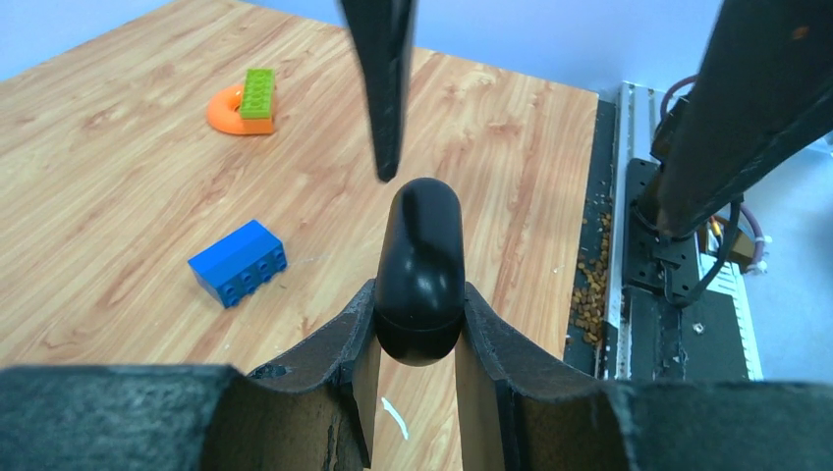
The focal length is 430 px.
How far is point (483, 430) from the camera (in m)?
0.077
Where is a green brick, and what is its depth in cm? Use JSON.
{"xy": [257, 94], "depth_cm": 49.5}
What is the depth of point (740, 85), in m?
0.109
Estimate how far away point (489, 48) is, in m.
0.692
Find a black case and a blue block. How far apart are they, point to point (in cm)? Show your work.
Black case: at (420, 264), depth ≈ 11.5 cm
Blue block: at (239, 262), depth ≈ 33.7 cm
Gap in the image plane ≈ 14.7 cm
Depth gap = 33.7 - 11.5 = 22.2 cm
Straight-line distance = √(gap in the image plane² + depth gap²) = √(14.7² + 22.2²) = 26.6 cm
